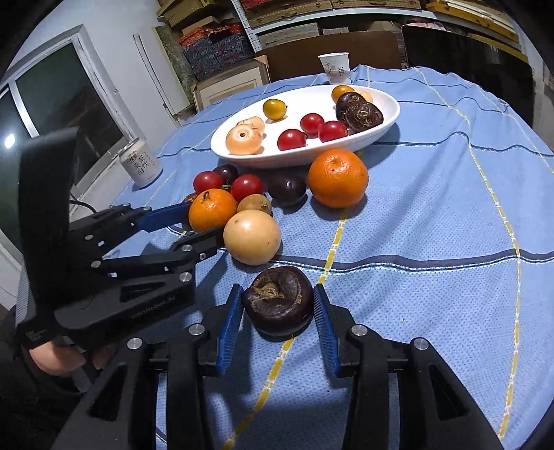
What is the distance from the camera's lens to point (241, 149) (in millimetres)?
235

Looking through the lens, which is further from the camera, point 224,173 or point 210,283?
point 224,173

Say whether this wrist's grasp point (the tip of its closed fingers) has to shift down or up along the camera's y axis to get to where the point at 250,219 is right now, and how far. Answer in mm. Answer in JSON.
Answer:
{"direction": "up", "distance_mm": 48}

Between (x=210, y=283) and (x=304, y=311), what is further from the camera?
(x=210, y=283)

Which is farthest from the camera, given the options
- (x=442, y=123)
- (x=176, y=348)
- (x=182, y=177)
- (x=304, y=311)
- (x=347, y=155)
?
(x=182, y=177)

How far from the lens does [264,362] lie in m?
0.111

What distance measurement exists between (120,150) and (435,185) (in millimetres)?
1586

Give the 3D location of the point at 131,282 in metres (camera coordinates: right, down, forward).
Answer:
(-0.077, 0.025, 0.090)

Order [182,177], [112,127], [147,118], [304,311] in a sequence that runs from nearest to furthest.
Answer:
[304,311]
[182,177]
[112,127]
[147,118]

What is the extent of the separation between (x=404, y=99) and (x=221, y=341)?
0.432m

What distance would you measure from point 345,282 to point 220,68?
175.9 cm

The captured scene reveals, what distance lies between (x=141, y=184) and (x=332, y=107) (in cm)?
37.6

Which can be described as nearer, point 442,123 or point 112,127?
point 442,123

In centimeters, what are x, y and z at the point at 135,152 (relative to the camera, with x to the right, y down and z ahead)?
(-26.2, -15.3, 30.4)

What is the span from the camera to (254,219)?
0.143 meters

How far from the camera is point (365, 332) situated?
0.240 ft

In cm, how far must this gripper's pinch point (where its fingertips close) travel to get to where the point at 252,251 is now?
3.4

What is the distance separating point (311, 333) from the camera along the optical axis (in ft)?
0.375

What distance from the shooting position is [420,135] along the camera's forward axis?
0.198m

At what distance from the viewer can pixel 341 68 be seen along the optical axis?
1.179 feet

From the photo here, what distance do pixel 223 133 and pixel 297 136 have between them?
5.52 inches

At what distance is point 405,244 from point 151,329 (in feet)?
0.692

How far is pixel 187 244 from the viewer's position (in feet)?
0.429

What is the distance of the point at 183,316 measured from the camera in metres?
0.149

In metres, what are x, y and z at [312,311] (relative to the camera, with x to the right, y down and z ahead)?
(0.019, 0.041, 0.112)

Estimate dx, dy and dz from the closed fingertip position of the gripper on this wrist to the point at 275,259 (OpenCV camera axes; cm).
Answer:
(-0.3, -1.9, 2.9)

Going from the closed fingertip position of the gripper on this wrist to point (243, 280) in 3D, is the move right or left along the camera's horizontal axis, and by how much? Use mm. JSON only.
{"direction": "left", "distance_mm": 27}
